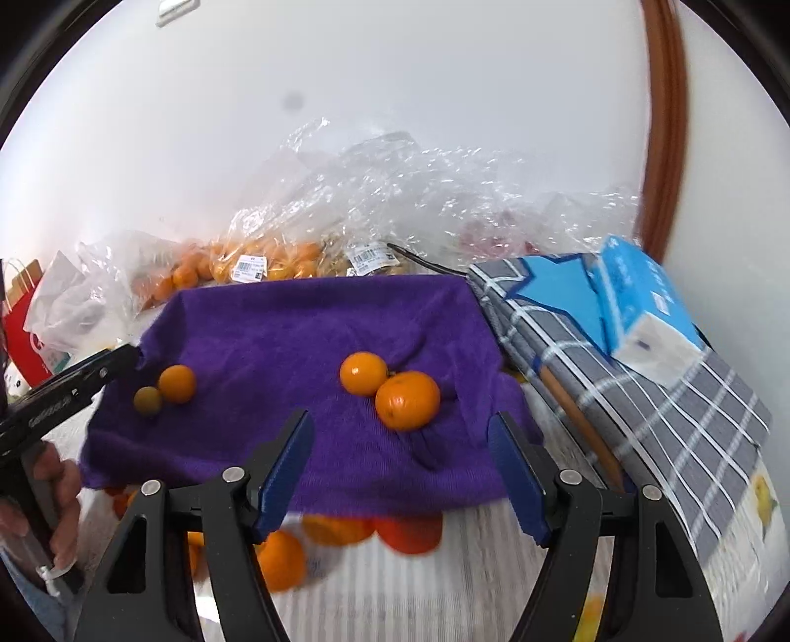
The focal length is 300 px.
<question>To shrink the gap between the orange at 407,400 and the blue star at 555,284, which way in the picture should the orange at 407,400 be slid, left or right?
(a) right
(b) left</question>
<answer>a</answer>
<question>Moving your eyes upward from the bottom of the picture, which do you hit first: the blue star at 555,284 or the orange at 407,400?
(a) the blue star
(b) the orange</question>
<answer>b</answer>
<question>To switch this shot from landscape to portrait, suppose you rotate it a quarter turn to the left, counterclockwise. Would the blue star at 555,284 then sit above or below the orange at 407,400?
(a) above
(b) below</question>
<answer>a</answer>
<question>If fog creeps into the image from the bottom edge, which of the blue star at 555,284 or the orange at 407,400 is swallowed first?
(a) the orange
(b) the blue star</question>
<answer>a</answer>
